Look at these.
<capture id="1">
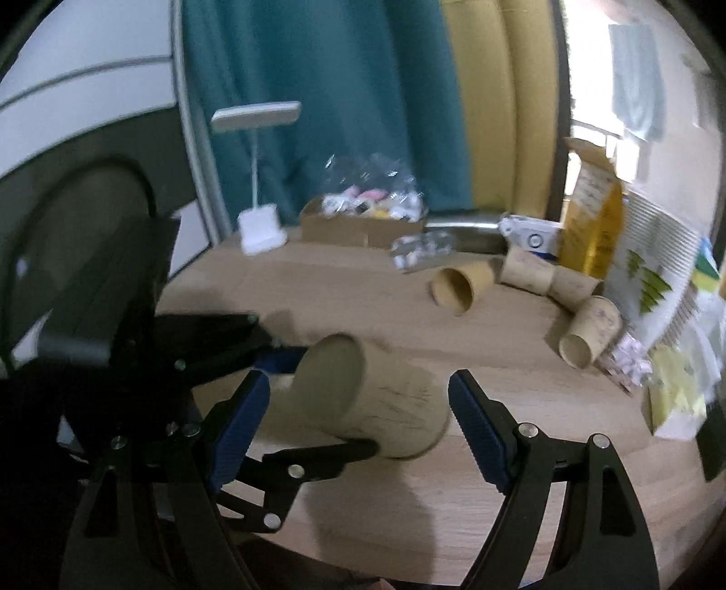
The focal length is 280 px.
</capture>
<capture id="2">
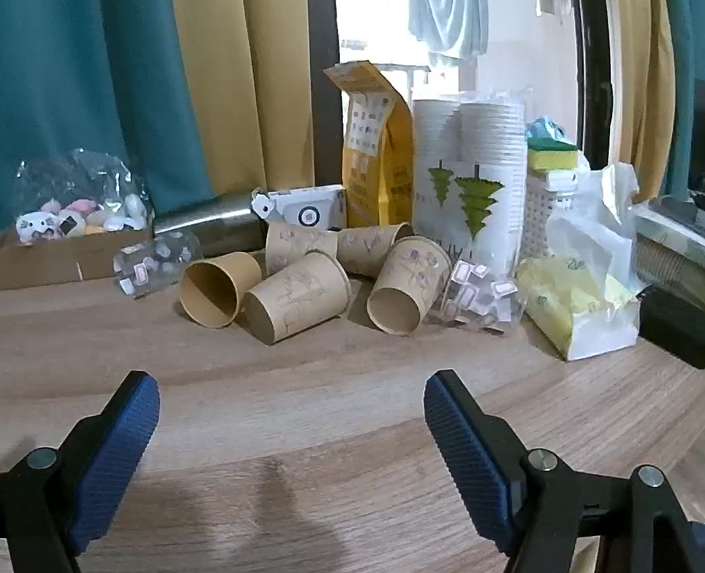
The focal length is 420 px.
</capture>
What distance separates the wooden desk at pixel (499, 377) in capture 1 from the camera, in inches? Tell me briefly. It's about 11.3 in away.
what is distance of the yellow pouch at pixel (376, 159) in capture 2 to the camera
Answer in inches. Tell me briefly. Somewhere near 19.7 in.
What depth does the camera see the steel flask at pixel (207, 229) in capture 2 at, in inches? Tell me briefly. Around 21.5 in.
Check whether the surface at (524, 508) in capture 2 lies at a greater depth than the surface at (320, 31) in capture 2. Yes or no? No.
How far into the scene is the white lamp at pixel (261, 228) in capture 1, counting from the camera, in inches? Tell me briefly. 23.1 in or so.
